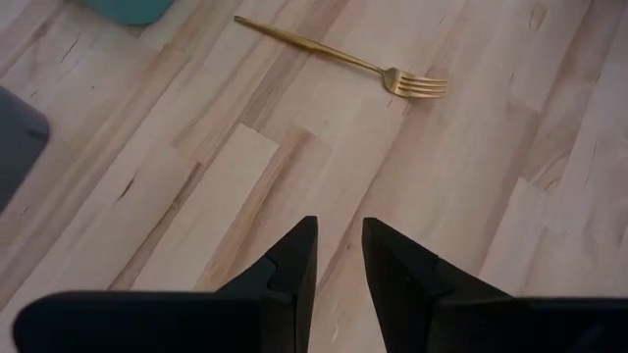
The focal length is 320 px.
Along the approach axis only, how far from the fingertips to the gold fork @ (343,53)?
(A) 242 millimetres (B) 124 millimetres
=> A
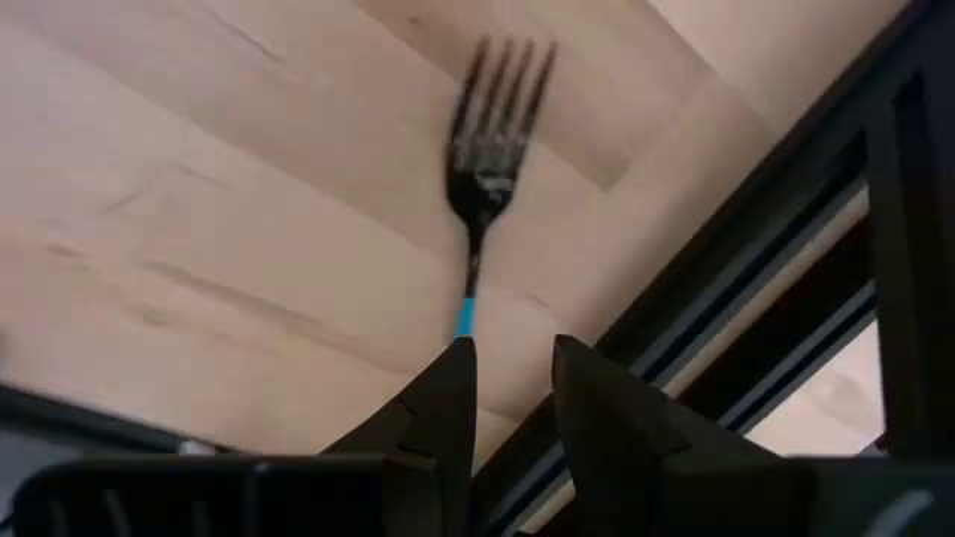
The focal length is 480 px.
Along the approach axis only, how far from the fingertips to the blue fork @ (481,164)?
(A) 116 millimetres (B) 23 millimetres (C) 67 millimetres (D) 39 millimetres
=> D
